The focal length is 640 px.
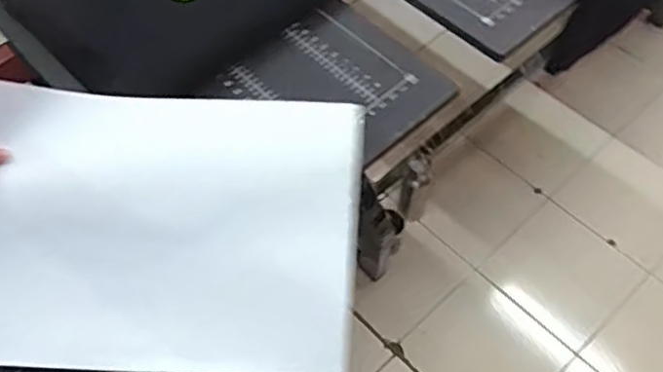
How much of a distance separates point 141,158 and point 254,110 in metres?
0.136

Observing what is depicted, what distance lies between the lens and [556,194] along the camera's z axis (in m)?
1.858

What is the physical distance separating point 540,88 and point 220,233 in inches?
65.35

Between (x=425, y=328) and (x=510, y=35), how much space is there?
0.936 meters

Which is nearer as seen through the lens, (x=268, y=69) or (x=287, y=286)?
(x=287, y=286)

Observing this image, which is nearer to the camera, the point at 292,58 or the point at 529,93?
the point at 292,58

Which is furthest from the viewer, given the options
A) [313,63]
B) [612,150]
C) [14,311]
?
[612,150]

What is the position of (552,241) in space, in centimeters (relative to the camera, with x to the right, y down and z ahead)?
(59.4, 14.9, 175.3)

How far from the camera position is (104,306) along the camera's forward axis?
2.160ft

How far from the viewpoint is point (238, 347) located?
2.174 feet

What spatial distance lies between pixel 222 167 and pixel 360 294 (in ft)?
3.403

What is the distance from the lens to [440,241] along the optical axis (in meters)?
1.773

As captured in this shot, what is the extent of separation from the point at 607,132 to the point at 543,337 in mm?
731

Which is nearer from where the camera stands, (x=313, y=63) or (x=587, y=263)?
(x=313, y=63)

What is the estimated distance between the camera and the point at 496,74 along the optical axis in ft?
7.106

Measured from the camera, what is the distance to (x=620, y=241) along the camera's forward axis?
1780 millimetres

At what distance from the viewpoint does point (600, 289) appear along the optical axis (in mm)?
1684

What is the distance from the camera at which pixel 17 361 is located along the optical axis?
0.619 m

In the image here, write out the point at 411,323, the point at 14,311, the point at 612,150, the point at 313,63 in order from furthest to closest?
the point at 612,150 > the point at 411,323 > the point at 313,63 > the point at 14,311

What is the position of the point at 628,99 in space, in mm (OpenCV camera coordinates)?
(927, -269, 2049)

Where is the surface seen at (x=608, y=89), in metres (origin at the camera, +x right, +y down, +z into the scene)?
(0.875, -0.306, 2.068)

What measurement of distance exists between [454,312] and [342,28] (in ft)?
3.237

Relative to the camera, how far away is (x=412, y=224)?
5.907 ft
